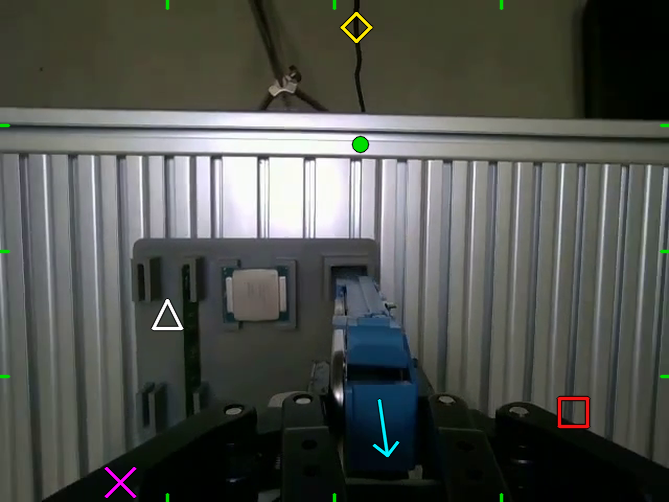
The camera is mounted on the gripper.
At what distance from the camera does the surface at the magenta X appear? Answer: Looking through the camera, the surface at the magenta X is about 7.8 centimetres away.
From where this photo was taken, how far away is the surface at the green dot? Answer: The surface at the green dot appears at a camera distance of 35.1 centimetres.
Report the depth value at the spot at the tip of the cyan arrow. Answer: The spot at the tip of the cyan arrow lies at roughly 12.1 centimetres from the camera.
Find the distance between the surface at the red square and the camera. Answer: Seen from the camera, the surface at the red square lies at a depth of 37.6 centimetres.
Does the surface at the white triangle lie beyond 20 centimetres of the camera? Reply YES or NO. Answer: YES
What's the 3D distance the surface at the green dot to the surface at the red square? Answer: The surface at the red square lies at a distance from the surface at the green dot of about 31.1 centimetres.
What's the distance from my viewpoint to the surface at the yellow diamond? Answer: Along the camera's viewing axis, the surface at the yellow diamond is 111.3 centimetres out.
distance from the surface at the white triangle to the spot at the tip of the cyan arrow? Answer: Taking depth into account, the surface at the white triangle and the spot at the tip of the cyan arrow are 27.6 centimetres apart.
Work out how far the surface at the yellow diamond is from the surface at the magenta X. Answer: Measured in 3D, the distance from the surface at the yellow diamond to the surface at the magenta X is 123.3 centimetres.
